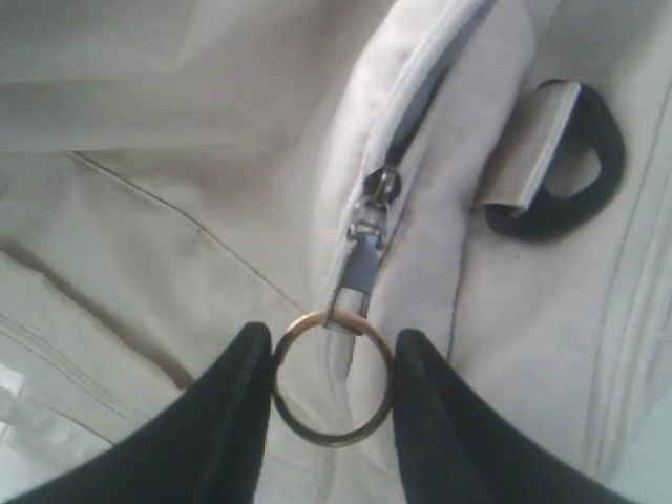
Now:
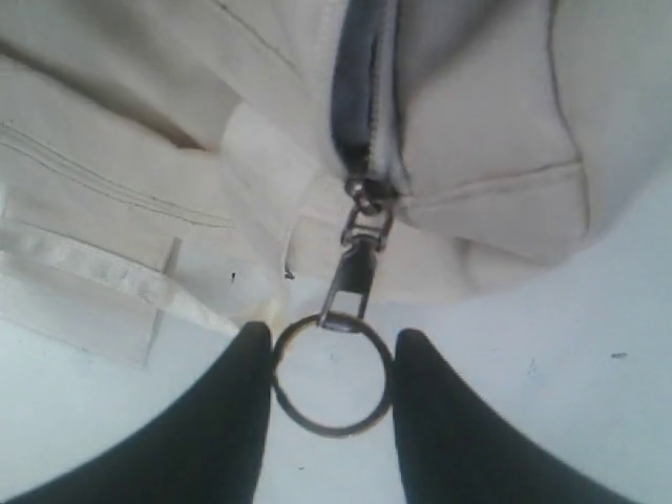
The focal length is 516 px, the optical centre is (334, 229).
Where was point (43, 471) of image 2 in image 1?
out of view
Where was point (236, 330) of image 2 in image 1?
out of view
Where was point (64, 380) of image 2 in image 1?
out of view
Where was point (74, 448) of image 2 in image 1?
out of view
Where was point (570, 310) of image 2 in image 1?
out of view
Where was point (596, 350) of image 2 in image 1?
out of view
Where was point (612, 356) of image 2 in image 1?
out of view
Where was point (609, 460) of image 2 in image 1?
out of view
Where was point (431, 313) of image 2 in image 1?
out of view
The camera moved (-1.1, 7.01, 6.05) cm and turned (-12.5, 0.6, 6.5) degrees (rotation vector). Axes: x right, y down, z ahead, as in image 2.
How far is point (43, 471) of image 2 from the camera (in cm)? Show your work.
Match in image 1: out of view, so can't triangulate
Depth by eye ≈ 33.3 cm
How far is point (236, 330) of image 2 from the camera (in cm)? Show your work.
Match in image 1: out of view, so can't triangulate
Depth by eye ≈ 30.0 cm
